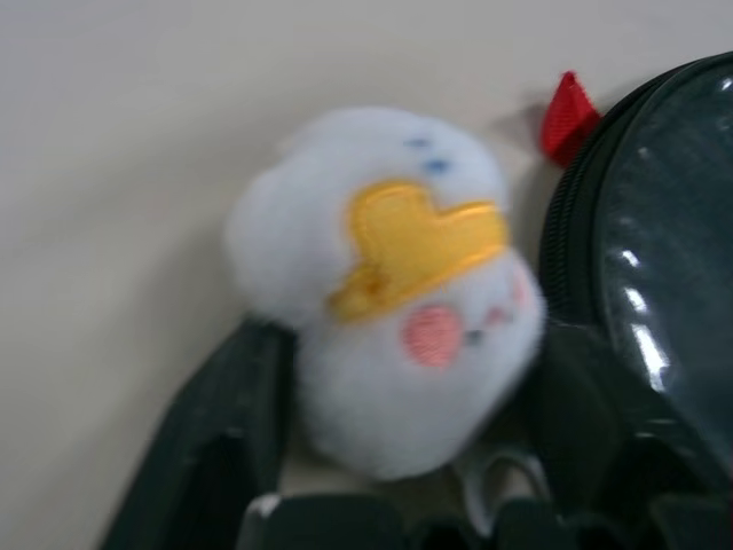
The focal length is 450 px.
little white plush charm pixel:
(384,288)
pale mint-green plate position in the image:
not in this picture
